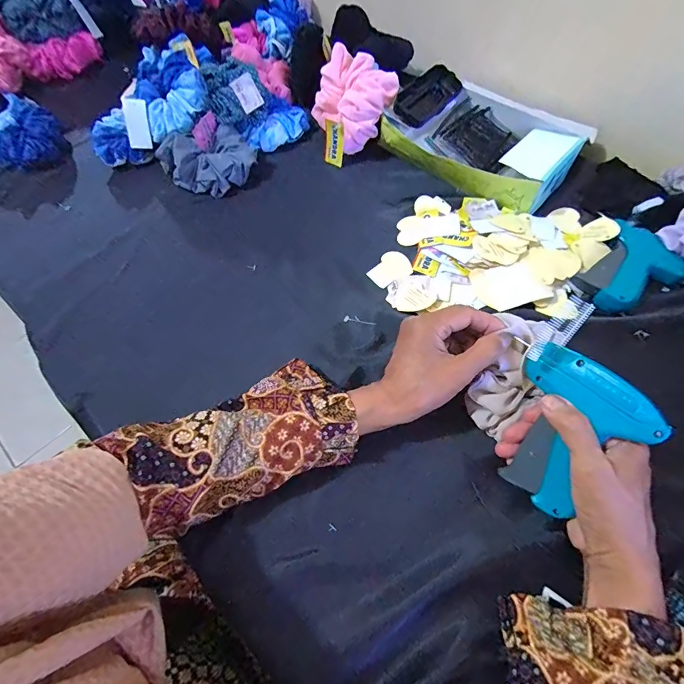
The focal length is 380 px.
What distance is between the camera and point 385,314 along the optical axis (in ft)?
1.389

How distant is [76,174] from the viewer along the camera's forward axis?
555 millimetres

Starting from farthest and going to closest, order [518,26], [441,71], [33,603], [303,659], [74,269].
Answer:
[518,26] → [441,71] → [74,269] → [303,659] → [33,603]

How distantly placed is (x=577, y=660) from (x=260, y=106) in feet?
2.165

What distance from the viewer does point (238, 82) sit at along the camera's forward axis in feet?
1.689

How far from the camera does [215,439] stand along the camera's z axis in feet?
0.969

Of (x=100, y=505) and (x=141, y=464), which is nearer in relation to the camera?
(x=100, y=505)

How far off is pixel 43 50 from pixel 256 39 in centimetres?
36.1

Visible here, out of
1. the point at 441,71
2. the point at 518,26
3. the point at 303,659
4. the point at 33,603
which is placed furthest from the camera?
the point at 518,26

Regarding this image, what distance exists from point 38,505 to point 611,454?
1.238ft

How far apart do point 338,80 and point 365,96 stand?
5.4 cm

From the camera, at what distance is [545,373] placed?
30.6 centimetres

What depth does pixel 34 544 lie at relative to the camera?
0.669 feet

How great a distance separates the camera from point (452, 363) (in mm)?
309

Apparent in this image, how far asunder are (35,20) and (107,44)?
11.1 cm

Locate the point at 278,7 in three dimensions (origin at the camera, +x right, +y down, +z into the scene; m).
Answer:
(-0.107, -0.567, 0.638)

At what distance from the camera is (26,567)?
0.197 meters

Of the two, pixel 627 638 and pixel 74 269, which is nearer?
pixel 627 638

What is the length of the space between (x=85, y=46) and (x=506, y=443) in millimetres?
946

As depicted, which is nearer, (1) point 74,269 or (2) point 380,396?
(2) point 380,396

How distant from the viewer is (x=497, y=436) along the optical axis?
33.8 cm

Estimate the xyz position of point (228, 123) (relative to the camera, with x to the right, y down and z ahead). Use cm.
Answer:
(-15.8, -30.4, 52.4)

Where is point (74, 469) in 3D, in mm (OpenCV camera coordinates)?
(-178, 85, 251)
